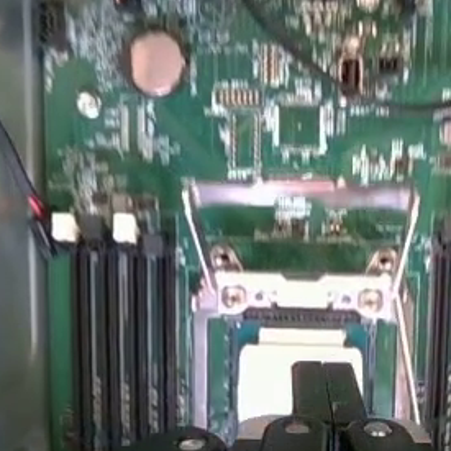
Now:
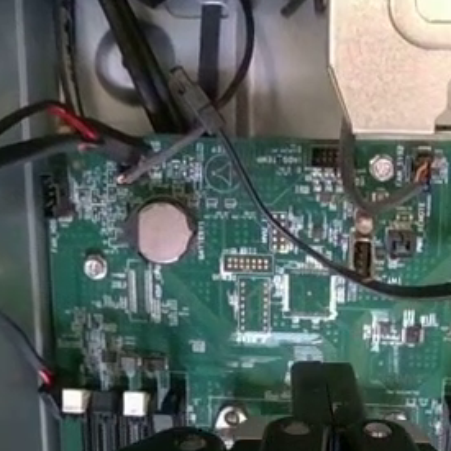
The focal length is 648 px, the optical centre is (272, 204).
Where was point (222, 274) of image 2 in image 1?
[213, 109]
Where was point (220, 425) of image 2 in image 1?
[211, 268]
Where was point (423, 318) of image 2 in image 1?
[411, 149]
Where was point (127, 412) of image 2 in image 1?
[116, 238]
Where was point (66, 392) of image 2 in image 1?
[56, 217]
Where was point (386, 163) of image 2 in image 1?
out of view
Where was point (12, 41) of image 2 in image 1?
out of view
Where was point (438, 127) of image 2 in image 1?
out of view
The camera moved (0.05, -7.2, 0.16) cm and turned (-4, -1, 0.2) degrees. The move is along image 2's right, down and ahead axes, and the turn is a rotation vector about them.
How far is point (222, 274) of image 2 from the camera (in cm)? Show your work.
Match in image 1: (213, 109)
Lens distortion: small
Corrected for the turn = (213, 109) rotated by (4, 1, -0.2) degrees = (223, 63)
Shift in y = 63 - 274 = -211 px
Pixels from centre = 63 - 204 = -141 px
Depth = (focal length * move down - pixels from centre * move ahead) / shift = (648 * (-7.2) - (-141) * 0.16) / (-211) = (-4665.6 - (-22.56)) / (-211) = -4643.04 / (-211) = 22.0 cm
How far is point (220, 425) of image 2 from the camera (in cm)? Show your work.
Match in image 1: (211, 268)
Lens distortion: small
Corrected for the turn = (211, 268) rotated by (4, 1, -0.2) degrees = (223, 223)
Shift in y = 223 - 425 = -202 px
Pixels from centre = 223 - 204 = 19 px
Depth = (focal length * move down - pixels from centre * move ahead) / shift = (648 * (-7.2) - 19 * 0.16) / (-202) = (-4665.6 - 3.04) / (-202) = -4668.64 / (-202) = 23.1 cm
